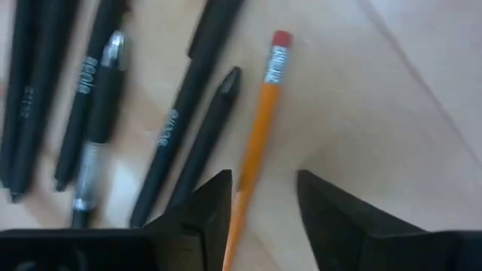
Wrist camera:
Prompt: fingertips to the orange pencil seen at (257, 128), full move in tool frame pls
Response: left 0.1 inches, up 0.9 inches, forward 0.2 inches

